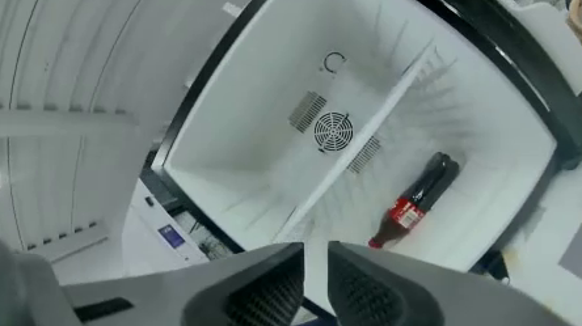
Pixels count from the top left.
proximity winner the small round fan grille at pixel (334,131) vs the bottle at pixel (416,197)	bottle
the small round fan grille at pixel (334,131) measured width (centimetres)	8.1
